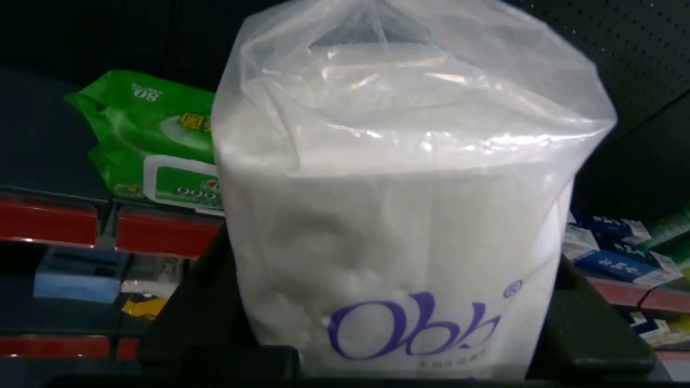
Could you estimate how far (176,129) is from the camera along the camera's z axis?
235mm

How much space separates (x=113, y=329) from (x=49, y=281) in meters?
0.123

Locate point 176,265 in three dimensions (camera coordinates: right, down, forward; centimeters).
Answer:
(-30.2, 12.8, 63.7)

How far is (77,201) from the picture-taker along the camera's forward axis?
287 mm

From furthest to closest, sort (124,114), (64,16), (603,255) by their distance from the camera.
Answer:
(603,255) > (64,16) > (124,114)

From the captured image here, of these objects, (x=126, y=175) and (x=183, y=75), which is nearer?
(x=126, y=175)

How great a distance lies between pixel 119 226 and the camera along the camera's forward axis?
290 millimetres

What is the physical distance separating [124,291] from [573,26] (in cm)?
81.1

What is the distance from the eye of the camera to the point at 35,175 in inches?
11.16

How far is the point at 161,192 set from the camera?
0.871 feet

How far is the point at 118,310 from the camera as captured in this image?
0.595 metres

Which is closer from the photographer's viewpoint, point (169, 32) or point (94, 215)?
point (94, 215)

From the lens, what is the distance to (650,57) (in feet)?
1.796

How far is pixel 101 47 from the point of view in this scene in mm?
398

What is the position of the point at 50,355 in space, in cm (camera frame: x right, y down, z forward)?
(-46.5, 25.4, 55.8)

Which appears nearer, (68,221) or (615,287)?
(68,221)

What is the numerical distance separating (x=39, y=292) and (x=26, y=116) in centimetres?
39.0

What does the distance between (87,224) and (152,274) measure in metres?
0.367

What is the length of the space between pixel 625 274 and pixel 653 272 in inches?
1.87

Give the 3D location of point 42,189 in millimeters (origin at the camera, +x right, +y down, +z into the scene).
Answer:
(-240, -5, 280)

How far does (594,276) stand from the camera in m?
0.554

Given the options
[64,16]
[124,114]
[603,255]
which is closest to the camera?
[124,114]

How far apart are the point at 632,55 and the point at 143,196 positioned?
0.692m
